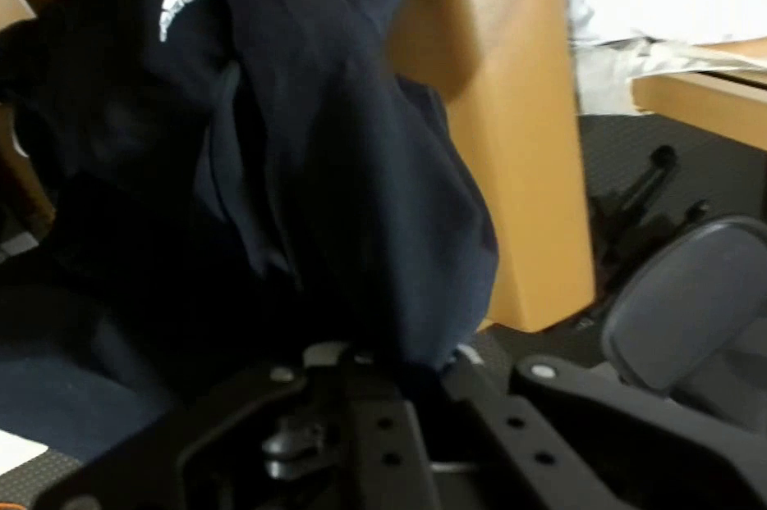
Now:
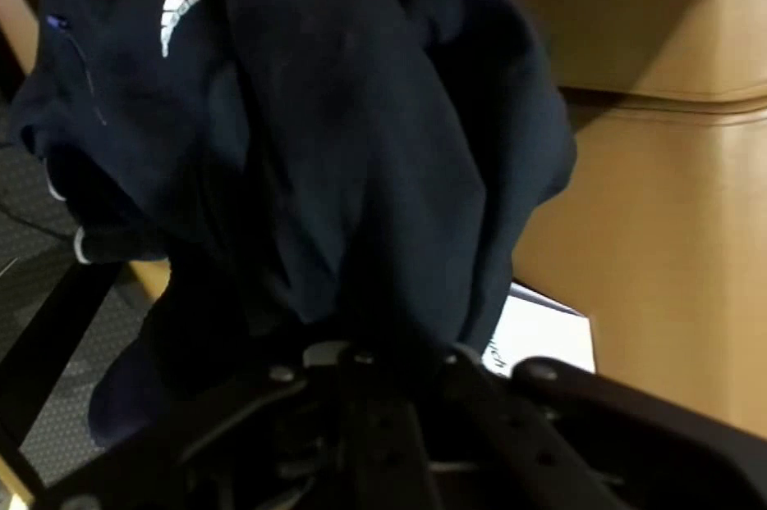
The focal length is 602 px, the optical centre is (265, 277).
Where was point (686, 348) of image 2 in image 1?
[463, 133]
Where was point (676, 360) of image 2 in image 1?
[459, 145]
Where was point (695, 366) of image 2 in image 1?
[470, 145]
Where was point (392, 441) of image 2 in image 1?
on the gripper
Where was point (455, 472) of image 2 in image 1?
on the gripper
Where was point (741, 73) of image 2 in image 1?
out of view
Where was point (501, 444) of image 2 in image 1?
on the gripper
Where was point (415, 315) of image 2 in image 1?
moved
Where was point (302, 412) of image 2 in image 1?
on the gripper
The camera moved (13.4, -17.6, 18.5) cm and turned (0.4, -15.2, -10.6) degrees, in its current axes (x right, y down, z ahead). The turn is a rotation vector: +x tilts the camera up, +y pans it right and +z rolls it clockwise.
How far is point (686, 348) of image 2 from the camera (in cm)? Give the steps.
Same point in image 1: (463, 133)
Lens distortion: small
With the camera's turn undone = (463, 133) rotated by (-0.4, 15.2, 10.6) degrees = (689, 178)
Disparity in y = 178 − 348 = -170 px
Pixels from centre = 178 − 277 = -99 px
Depth = (focal length × move down − pixels from centre × move ahead) ÷ disparity = (602 × (-17.6) − (-99) × 18.5) ÷ (-170) = (-10595.2 − (-1831.5)) ÷ (-170) = -8763.7 ÷ (-170) = 51.6 cm
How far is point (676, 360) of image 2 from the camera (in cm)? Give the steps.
Same point in image 1: (459, 145)
Lens distortion: small
With the camera's turn undone = (459, 145) rotated by (-0.4, 15.2, 10.6) degrees = (681, 190)
Disparity in y = 190 − 360 = -170 px
Pixels from centre = 190 − 277 = -87 px
Depth = (focal length × move down − pixels from centre × move ahead) ÷ disparity = (602 × (-17.6) − (-87) × 18.5) ÷ (-170) = (-10595.2 − (-1609.5)) ÷ (-170) = -8985.7 ÷ (-170) = 52.9 cm
